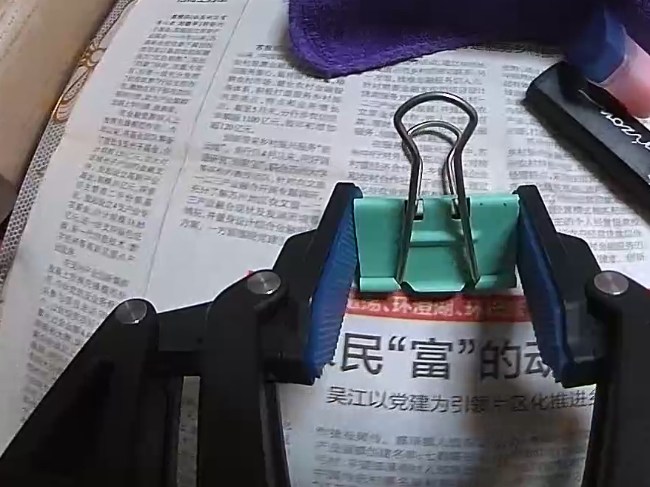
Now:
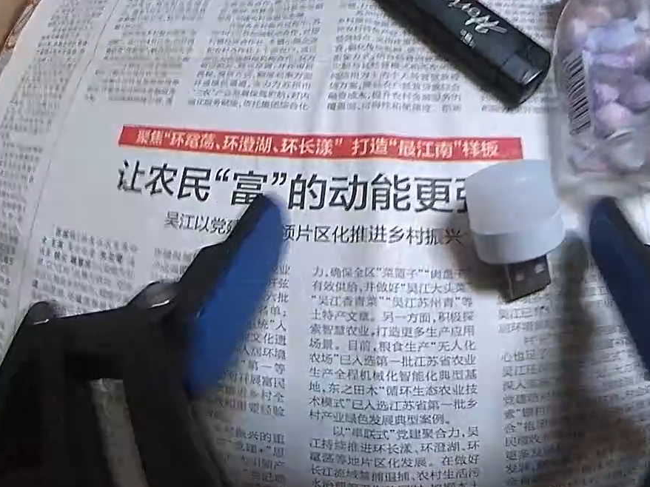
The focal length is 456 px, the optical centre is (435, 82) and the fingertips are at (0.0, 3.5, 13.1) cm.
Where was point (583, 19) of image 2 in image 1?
out of view
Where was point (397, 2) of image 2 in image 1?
[573, 133]
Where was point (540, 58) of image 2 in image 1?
out of view
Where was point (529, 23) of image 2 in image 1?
out of view
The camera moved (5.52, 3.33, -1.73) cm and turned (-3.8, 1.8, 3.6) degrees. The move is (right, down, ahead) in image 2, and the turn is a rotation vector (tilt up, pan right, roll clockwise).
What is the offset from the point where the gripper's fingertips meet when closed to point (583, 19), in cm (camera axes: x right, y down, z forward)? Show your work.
Match in image 1: out of view, so can't triangulate
Estimated depth ≈ 14.0 cm
Right of the camera ≈ 4.8 cm
Down from the camera ≈ -2.0 cm
Offset = (right, down, depth) - fingertips = (4.8, -2.0, 14.0) - (0.0, 3.5, 13.1) = (4.8, -5.5, 0.9) cm
Between the fingers? no
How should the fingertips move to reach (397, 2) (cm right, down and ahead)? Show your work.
Match in image 1: (573, 133)
Lens distortion: small
With the camera's turn undone = (573, 133) rotated by (3.8, -1.8, -3.6) degrees = (559, 94)
Shift in x = 559 - 397 = 162 px
Pixels from centre = 559 - 435 = 124 px
Depth = (focal length × move right - pixels from centre × move ahead) / shift = (456 × 5.52 - 124 × (-1.73)) / 162 = (2517.12 - (-214.52)) / 162 = 2731.64 / 162 = 16.9 cm
Right of the camera = (x - centre x) × depth / focal length = (397 - 435) × 16.9 / 456 = -1.4 cm
Down from the camera = (y - centre y) × depth / focal length = (2 - 82) × 16.9 / 456 = -3.0 cm
Offset = (right, down, depth) - fingertips = (-1.4, -3.0, 16.9) - (0.0, 3.5, 13.1) = (-1.4, -6.5, 3.8) cm
Between the fingers? no
